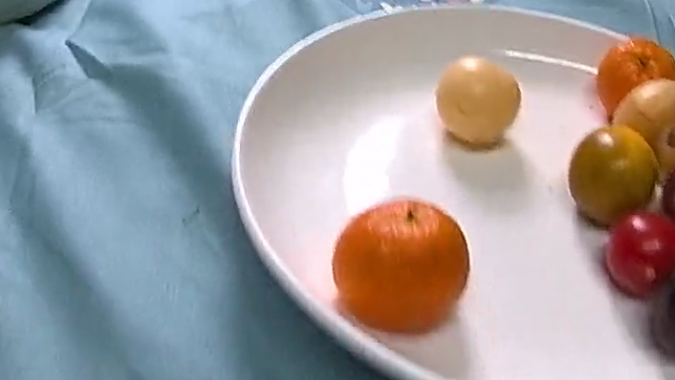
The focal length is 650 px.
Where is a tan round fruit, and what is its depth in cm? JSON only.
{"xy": [662, 111], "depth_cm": 25.1}
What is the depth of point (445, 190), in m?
0.27
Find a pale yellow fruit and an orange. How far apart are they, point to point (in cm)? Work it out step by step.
Pale yellow fruit: at (476, 92), depth ~ 27.4 cm
Orange: at (400, 258), depth ~ 19.6 cm
Gap across the image ~ 8.1 cm
Depth gap = 27.4 - 19.6 = 7.8 cm
Total distance = sqrt(gap across the image**2 + depth gap**2) = sqrt(8.1**2 + 7.8**2) = 11.2 cm
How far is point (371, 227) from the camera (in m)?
0.20
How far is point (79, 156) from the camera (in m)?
0.28
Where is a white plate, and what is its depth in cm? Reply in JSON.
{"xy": [342, 130], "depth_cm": 28.9}
